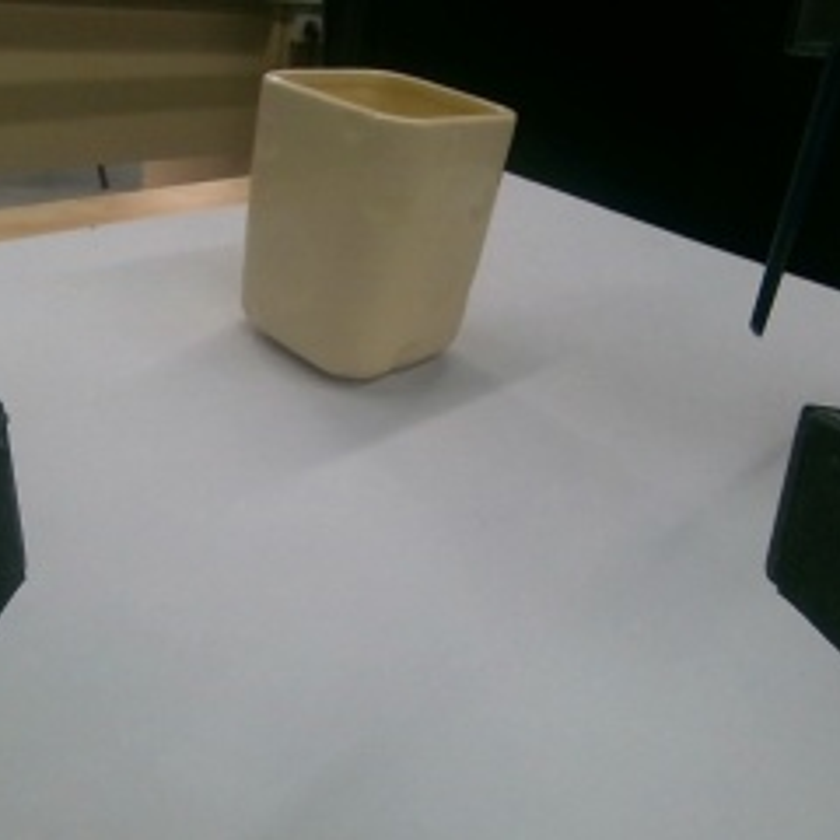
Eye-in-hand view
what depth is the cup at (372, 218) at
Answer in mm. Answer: 280 millimetres.
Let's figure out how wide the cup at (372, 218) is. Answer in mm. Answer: 100 millimetres.
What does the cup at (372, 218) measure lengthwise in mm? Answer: 141 millimetres.
